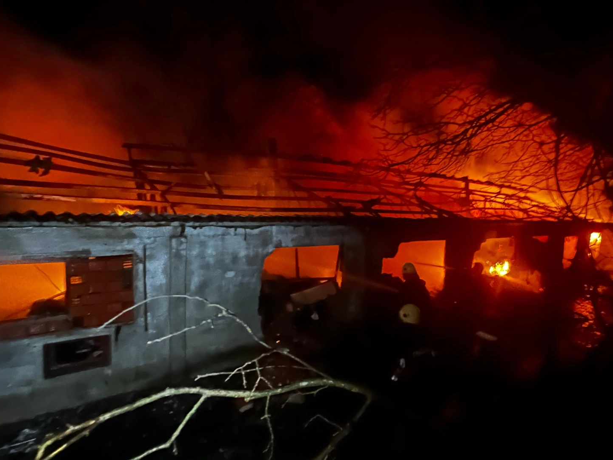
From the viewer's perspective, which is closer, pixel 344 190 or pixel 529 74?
pixel 529 74

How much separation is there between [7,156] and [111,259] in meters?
8.32

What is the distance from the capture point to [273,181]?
41.5 feet

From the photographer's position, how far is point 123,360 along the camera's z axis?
23.0ft

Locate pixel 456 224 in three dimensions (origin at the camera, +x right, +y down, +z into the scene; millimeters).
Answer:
(5339, -204, 12443)

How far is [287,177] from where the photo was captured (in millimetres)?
11170

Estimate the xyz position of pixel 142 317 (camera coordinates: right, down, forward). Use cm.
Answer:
(-342, 184, 718)

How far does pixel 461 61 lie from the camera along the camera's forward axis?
8.44 metres

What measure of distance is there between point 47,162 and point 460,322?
12.0 m

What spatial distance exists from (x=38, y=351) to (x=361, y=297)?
7538mm

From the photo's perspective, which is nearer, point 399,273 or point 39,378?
point 39,378

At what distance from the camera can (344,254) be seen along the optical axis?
31.9 feet

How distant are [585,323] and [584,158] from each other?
5619 millimetres

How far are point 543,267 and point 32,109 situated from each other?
21296mm

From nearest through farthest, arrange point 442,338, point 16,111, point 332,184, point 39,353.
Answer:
point 39,353, point 442,338, point 16,111, point 332,184

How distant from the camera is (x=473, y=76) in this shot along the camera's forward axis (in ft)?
29.1

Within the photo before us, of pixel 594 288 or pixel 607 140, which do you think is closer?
pixel 607 140

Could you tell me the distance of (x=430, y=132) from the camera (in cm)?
850

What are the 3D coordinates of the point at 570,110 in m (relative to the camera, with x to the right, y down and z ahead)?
(4.87, -2.20, 6.49)

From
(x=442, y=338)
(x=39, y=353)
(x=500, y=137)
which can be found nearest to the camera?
(x=39, y=353)

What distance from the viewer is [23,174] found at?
12123 mm

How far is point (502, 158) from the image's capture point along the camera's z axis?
16373 millimetres

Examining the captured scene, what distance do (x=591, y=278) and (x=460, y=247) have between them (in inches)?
243
